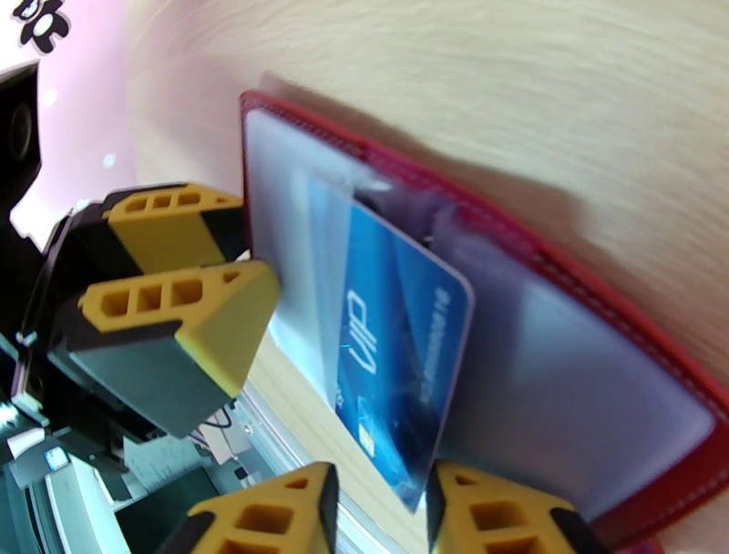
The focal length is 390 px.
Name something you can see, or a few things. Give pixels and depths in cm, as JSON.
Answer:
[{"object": "blue plastic credit card", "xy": [401, 365], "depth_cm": 7.9}]

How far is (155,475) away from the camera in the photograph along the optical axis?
279.0 cm

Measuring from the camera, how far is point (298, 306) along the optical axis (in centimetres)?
11.8

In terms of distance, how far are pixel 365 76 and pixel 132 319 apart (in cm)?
8.6

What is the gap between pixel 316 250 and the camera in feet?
0.315

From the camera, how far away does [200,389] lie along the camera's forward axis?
105 millimetres

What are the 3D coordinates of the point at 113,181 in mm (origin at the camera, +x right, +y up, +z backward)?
(-442, 175, -506)

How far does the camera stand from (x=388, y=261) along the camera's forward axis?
0.072 m

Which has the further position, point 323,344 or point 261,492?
point 323,344

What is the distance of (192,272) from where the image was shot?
0.105 m

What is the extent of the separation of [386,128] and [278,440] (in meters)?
0.284

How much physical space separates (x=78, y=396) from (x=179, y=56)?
0.622ft

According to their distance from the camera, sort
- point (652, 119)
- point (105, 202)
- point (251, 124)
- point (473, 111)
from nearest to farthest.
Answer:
point (652, 119)
point (473, 111)
point (251, 124)
point (105, 202)

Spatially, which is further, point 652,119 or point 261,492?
point 261,492

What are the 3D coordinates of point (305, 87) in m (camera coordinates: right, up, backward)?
(-0.020, 0.055, -0.094)

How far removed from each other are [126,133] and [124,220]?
1.710ft

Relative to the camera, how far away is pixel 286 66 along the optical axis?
0.097m

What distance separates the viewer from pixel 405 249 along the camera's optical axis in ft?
0.217
